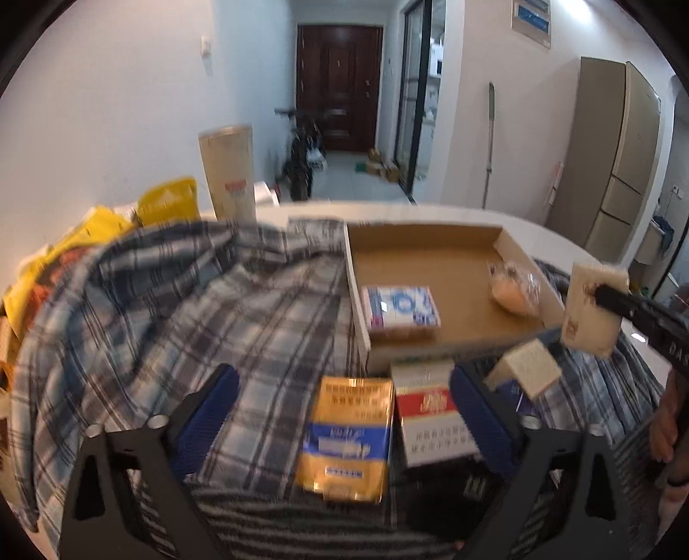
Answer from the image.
Q1. Of the surface at (x=372, y=512) and the surface at (x=406, y=98), which lies nearer to the camera?
A1. surface at (x=372, y=512)

Q2. Tell me how far into the scene the surface at (x=417, y=298) sits, measured from the camera. Answer in inches. Number only.
A2. 9.9

Q3. Which is nearer to the camera, would you say: the surface at (x=316, y=257) or the surface at (x=268, y=429)?
A3. surface at (x=268, y=429)

Q4. Am I right that the surface at (x=511, y=136) is closer to the camera than the surface at (x=347, y=134), or not?
A4. Yes

Q5. Let me check the distance from the surface at (x=406, y=98) to the surface at (x=372, y=512). Answer in inches. Number only.
A5. 119.7

